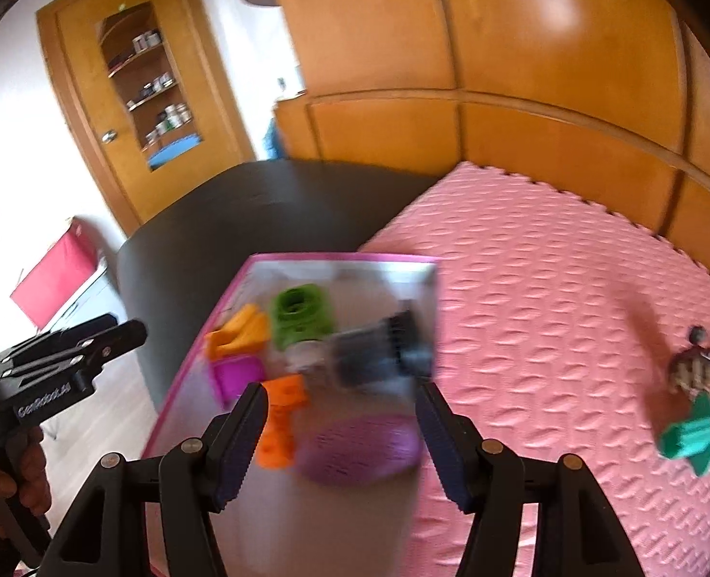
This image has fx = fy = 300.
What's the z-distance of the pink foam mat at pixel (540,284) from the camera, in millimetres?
about 249 millimetres
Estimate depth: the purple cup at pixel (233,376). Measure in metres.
about 0.187 metres
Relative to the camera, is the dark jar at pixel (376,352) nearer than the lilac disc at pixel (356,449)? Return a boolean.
false
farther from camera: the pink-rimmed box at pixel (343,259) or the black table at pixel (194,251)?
the black table
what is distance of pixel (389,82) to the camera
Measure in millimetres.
about 458 millimetres
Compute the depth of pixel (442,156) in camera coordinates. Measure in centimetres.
about 50.1 centimetres
